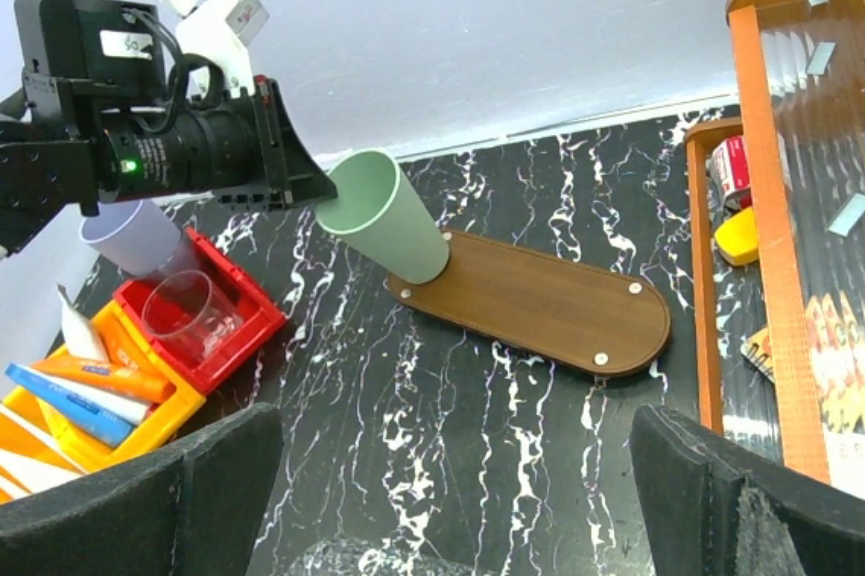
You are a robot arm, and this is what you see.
Along the gripper's pointing direction, the cup seen at 380,216 lies ahead of the fingertips by 33.6cm.
For alignment with the wooden tray seen at 602,322, the direction of travel is right.
The lateral correction needed for the cup seen at 380,216 is to the left.
The wooden tray seen at 602,322 lies ahead of the gripper tips, along the gripper axis, by 26.8cm.
